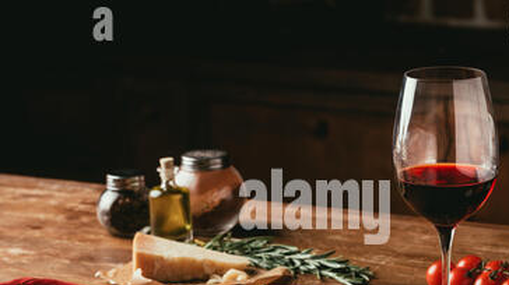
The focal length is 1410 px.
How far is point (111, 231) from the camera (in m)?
1.556
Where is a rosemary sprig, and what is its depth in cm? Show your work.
Position in the image: (291, 259)
Endpoints: (197, 242), (372, 277)
Span in the image = √((372 − 197)² + (277 − 242)²) = 178 px
True span ≈ 18.1 cm
Depth = focal length × true span / span in the image = 1410 × 18.1 / 178 = 143.4 cm
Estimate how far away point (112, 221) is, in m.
1.543
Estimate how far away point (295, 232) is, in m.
1.563
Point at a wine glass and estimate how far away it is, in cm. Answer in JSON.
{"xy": [446, 165], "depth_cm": 115.6}
